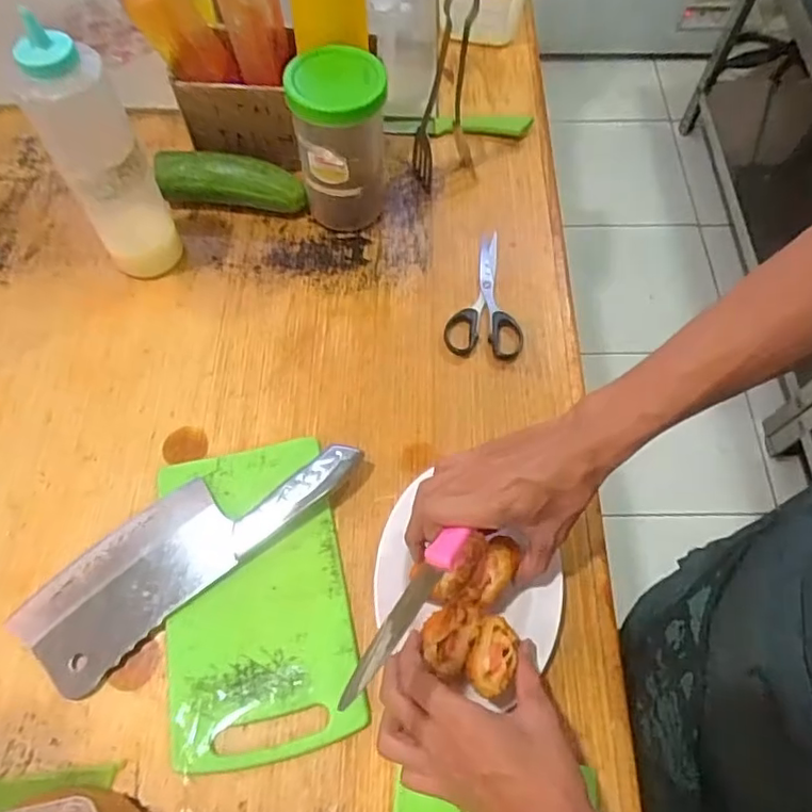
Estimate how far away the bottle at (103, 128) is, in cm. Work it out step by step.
Edges: (22, 6), (154, 278)
True size across the view ≈ 26.1 cm
Size in pixels = √((154 − 22)² + (278 − 6)²) = 302 px
Focal length ≈ 620 px
Distance from the camera = focal length × true size ÷ size in pixels = 620 × 26.1 ÷ 302 = 53.6 cm
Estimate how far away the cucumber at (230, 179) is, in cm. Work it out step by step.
Edges: (155, 173), (305, 190)
True size across the view ≈ 16.0 cm
Size in pixels = √((305 − 155)² + (190 − 173)²) = 151 px
Distance from the camera = focal length × true size ÷ size in pixels = 620 × 16.0 ÷ 151 = 65.7 cm
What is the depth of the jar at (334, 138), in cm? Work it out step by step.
Edges: (334, 45), (334, 231)
True size across the view ≈ 18.2 cm
Size in pixels = 231 − 45 = 186 px
Distance from the camera = focal length × true size ÷ size in pixels = 620 × 18.2 ÷ 186 = 60.7 cm
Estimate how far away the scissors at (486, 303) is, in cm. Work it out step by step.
Edges: (482, 242), (513, 360)
True size across the view ≈ 12.3 cm
Size in pixels = √((513 − 482)² + (360 − 242)²) = 122 px
Distance from the camera = focal length × true size ÷ size in pixels = 620 × 12.3 ÷ 122 = 62.5 cm
